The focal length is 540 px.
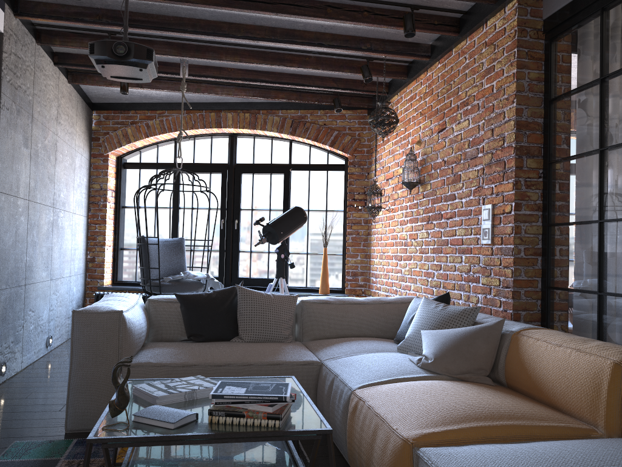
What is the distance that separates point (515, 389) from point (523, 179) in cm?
133

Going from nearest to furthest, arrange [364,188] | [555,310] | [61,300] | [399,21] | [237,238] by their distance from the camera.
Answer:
[555,310]
[399,21]
[61,300]
[364,188]
[237,238]

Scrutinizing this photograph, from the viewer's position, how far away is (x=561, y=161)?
314cm

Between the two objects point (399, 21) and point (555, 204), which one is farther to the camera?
point (399, 21)

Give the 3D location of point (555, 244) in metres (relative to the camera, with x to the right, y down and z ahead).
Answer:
(1.44, 0.04, 3.17)

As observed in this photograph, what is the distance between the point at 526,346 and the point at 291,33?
295 cm

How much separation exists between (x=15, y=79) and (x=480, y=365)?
3669 mm

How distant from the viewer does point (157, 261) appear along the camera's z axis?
4.93 metres

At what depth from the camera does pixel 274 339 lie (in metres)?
3.52

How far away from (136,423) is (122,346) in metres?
1.23

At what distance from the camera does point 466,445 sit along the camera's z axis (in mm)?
1827

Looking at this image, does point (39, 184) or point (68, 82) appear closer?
point (39, 184)

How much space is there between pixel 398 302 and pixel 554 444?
2.25 meters

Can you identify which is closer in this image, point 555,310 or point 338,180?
point 555,310

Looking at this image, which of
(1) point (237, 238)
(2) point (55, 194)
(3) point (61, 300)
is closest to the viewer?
(2) point (55, 194)

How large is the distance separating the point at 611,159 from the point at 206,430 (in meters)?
2.37

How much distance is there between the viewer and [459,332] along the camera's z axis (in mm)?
2751

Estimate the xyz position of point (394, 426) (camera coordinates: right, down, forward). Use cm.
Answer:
(31, 69, 197)

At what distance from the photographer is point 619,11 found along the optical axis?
2.73 metres

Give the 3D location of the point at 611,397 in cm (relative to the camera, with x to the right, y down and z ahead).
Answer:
(110, 59, 196)

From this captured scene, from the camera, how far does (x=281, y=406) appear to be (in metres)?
1.85

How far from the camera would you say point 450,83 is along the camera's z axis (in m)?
4.17

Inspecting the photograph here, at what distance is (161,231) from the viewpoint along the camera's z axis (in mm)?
43126
